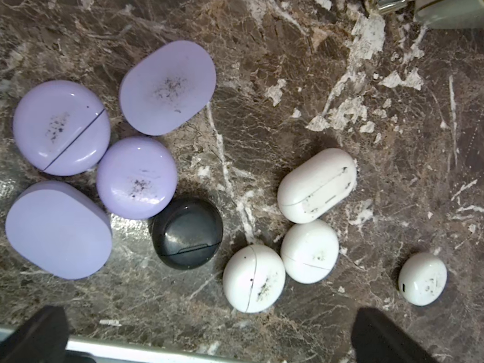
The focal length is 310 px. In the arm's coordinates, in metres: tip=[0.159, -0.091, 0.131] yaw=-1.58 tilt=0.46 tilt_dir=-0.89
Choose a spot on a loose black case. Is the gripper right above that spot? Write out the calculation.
Loose black case: pixel (187, 233)
Spot straight below the gripper: (151, 207)
Gap right in the picture ≈ 0.023 m
Gap up in the picture ≈ -0.020 m
Picture right, in the arm's axes = (cos(yaw), sin(yaw)) = (cos(-1.58), sin(-1.58)) = (-0.009, -1.000)
Picture up, in the arm's axes = (-sin(yaw), cos(yaw)) = (1.000, -0.009)
Move = gap right · picture right + gap up · picture up = 0.023 · (-0.009, -1.000) + (-0.020) · (1.000, -0.009) = (-0.020, -0.023) m
Target = tip + move = (0.159, -0.091) + (-0.020, -0.023) = (0.139, -0.114) m
Length of the move = √((-0.020)² + (-0.023)²) = 0.030 m
Lined up (within 0.02 m)? 0.030 ≥ 0.02, so no
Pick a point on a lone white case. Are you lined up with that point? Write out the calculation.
Lone white case: pixel (422, 279)
Spot straight below the gripper: (151, 207)
Gap right in the picture ≈ 0.251 m
Gap up in the picture ≈ -0.100 m
Picture right, in the arm's axes = (cos(yaw), sin(yaw)) = (cos(-1.58), sin(-1.58)) = (-0.009, -1.000)
Picture up, in the arm's axes = (-sin(yaw), cos(yaw)) = (1.000, -0.009)
Move = gap right · picture right + gap up · picture up = 0.251 · (-0.009, -1.000) + (-0.100) · (1.000, -0.009) = (-0.102, -0.250) m
Target = tip + move = (0.159, -0.091) + (-0.102, -0.250) = (0.057, -0.341) m
Length of the move = √((-0.102)² + (-0.250)²) = 0.270 m
Lined up (within 0.02 m)? 0.270 ≥ 0.02, so no
